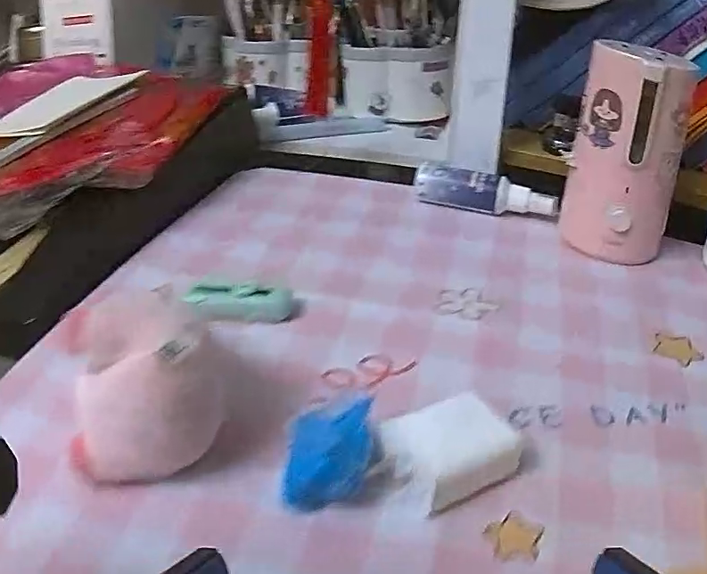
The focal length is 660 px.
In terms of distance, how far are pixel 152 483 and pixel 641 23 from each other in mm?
563

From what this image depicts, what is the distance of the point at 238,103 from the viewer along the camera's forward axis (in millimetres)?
630

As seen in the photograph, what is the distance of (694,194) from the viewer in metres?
0.541

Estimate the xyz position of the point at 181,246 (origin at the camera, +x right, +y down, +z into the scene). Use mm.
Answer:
(-131, -33, 497)

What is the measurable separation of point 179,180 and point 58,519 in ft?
1.082

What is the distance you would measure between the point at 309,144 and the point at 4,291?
1.210 feet

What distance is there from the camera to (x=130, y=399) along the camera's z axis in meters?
0.256

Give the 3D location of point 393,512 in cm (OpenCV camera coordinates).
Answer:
(1.7, 9.9, 28.2)

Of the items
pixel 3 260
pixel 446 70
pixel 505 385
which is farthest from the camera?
pixel 446 70

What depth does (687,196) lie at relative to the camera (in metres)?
0.544

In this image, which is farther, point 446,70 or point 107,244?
point 446,70

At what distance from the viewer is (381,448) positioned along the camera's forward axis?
0.293 m

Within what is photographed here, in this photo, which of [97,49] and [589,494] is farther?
[97,49]

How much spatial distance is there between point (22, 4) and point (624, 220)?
99.4 centimetres

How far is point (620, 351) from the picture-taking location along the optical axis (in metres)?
0.392

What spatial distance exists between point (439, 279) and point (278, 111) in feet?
1.163

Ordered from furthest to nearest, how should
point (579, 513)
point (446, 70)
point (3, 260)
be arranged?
point (446, 70), point (3, 260), point (579, 513)

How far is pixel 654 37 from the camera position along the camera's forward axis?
55.5cm

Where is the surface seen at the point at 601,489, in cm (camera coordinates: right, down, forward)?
(11.9, 9.5, 29.3)

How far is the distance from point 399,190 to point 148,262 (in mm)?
236

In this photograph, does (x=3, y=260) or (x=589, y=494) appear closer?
(x=589, y=494)

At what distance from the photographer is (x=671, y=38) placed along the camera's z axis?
0.549m

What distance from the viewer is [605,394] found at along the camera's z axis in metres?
0.357
